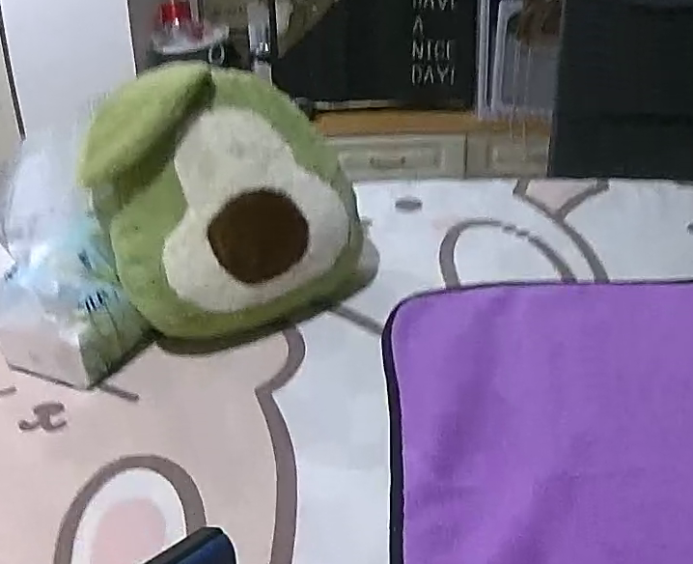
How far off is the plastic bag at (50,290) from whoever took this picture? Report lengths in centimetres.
44.3 centimetres
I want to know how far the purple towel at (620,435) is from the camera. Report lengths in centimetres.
39.1 centimetres
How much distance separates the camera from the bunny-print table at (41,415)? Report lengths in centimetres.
45.0 centimetres
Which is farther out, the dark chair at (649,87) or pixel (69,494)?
the dark chair at (649,87)
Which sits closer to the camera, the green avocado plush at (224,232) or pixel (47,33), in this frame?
the green avocado plush at (224,232)
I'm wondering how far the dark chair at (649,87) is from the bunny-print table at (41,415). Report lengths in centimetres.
116.4 centimetres
